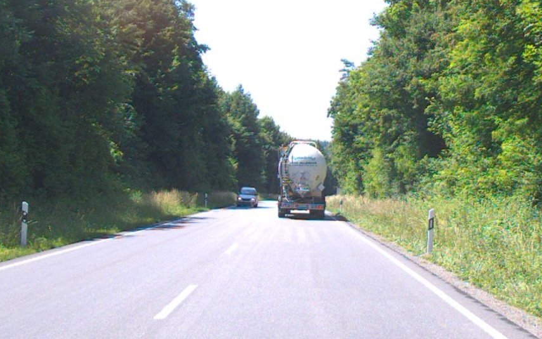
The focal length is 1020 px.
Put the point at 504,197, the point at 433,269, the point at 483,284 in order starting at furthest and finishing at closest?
the point at 504,197, the point at 433,269, the point at 483,284

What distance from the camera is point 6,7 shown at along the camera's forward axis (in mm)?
33017

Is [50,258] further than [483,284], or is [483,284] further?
[50,258]

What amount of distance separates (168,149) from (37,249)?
55084 mm

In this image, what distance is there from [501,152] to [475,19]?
8.60 meters

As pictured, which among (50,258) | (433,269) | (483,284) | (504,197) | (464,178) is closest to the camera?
(483,284)

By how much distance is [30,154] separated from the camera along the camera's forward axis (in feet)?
133

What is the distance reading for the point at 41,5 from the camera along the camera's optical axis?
1662 inches

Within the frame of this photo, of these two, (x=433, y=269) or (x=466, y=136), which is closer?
(x=433, y=269)

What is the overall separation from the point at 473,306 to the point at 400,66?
4449 cm

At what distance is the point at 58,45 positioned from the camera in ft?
138

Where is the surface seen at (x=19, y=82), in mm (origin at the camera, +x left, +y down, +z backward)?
(9279, -3060, -38398)

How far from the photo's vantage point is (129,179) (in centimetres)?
7050

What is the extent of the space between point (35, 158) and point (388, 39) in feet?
79.5

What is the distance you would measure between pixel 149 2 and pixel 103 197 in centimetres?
2605

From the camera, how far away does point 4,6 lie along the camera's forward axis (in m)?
33.0

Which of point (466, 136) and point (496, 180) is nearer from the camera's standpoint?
point (496, 180)

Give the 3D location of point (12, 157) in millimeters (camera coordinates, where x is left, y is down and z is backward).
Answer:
(9187, -404, -36916)

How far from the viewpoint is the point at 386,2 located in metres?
61.2

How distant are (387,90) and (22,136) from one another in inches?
974

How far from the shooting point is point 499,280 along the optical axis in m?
16.5

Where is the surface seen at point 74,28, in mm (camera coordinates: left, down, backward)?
(8041, -5481, -42489)

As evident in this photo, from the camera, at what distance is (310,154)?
52368 millimetres
